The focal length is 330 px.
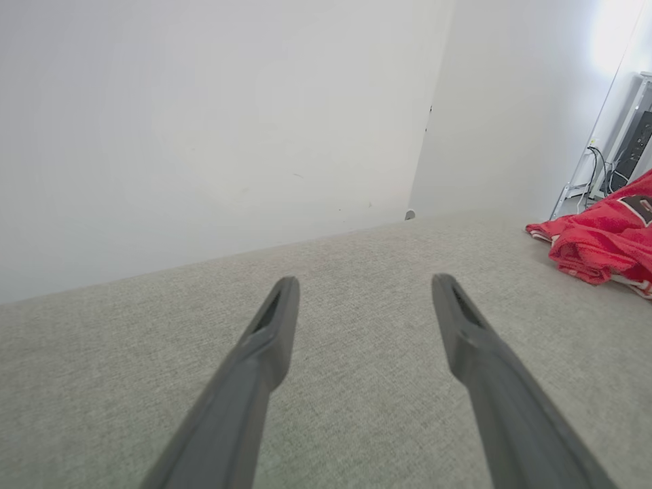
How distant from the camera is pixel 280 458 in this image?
0.459ft

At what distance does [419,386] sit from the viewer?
0.168 m

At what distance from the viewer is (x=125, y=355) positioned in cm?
18.7

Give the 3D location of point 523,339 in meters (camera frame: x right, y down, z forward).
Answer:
(0.124, 0.060, 0.198)

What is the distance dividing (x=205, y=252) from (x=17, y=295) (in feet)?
0.561

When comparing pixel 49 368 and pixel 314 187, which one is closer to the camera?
pixel 49 368

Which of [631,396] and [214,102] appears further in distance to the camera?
[214,102]

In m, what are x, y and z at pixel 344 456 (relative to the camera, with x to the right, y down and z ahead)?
(0.008, 0.088, 0.139)

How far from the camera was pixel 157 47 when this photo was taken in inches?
12.10

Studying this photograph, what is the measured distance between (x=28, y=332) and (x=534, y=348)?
29.5cm

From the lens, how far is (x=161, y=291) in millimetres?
237

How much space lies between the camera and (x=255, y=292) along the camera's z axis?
0.776 feet

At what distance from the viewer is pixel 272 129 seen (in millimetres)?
408

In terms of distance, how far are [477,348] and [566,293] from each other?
0.791ft

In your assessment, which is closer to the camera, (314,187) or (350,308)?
(350,308)

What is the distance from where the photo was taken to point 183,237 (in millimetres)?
401

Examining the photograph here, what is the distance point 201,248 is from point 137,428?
0.939 feet

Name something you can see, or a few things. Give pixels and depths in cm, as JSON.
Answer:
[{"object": "bench", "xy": [369, 422], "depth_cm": 15.2}]
